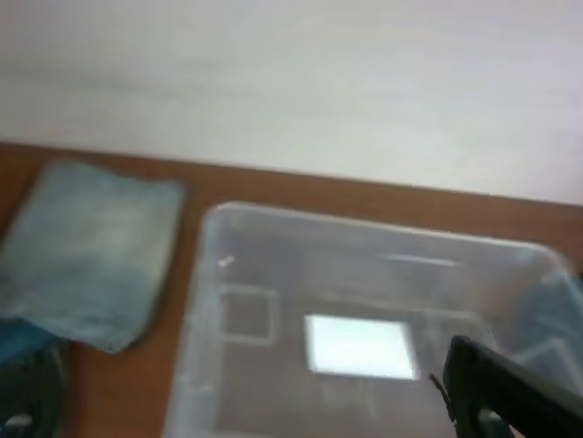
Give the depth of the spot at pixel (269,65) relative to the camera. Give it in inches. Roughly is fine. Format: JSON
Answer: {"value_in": 22}
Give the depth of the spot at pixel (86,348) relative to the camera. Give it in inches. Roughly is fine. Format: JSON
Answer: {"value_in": 16}
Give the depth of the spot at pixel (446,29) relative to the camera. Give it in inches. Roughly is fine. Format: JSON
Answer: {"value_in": 21}
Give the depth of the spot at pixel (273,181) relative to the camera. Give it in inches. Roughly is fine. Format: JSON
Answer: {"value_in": 26}
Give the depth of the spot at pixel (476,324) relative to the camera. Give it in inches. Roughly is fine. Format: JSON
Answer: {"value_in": 21}
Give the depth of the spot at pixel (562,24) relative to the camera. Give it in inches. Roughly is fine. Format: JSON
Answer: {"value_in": 21}
